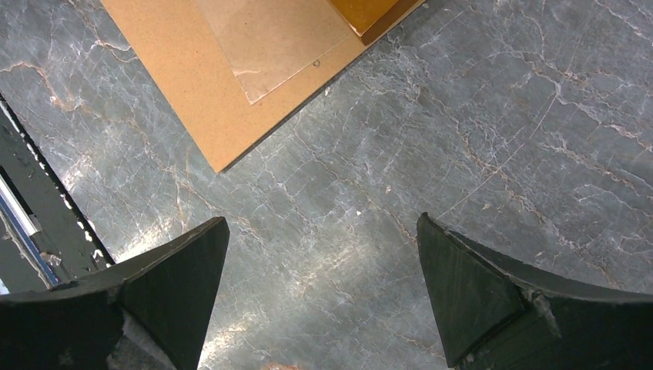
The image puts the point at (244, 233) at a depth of nine inches.
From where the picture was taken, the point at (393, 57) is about eight inches away.
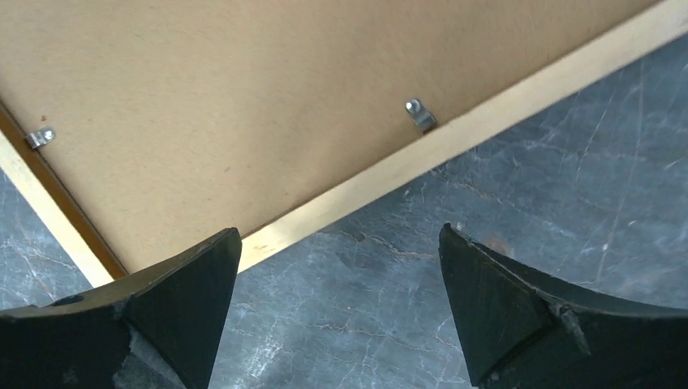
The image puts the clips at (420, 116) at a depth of seven inches.
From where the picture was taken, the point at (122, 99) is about seven inches away.
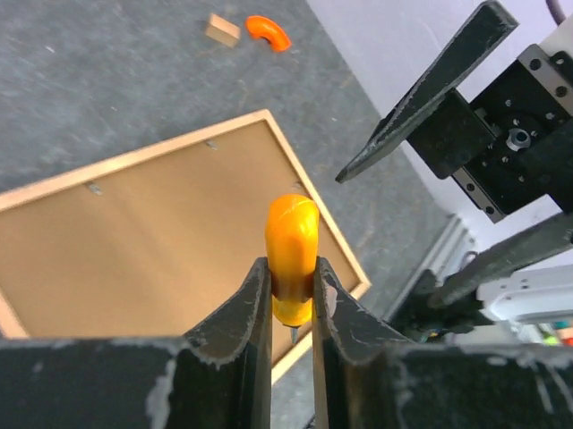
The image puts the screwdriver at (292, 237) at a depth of five inches.
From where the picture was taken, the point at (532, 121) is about nine inches away.
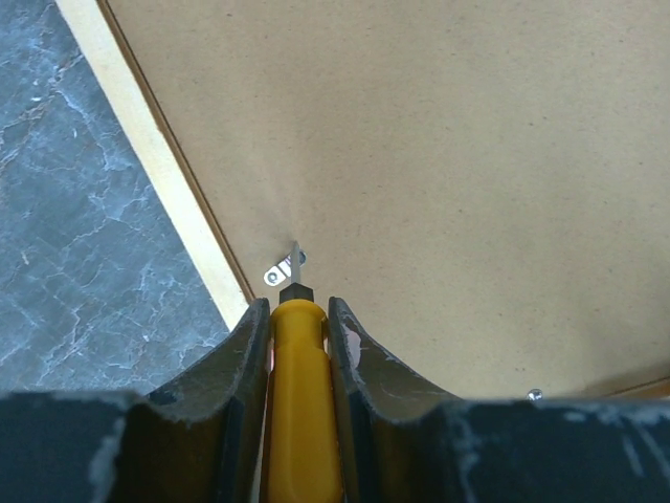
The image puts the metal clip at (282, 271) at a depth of eight inches.
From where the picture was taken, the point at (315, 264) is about eight inches away.
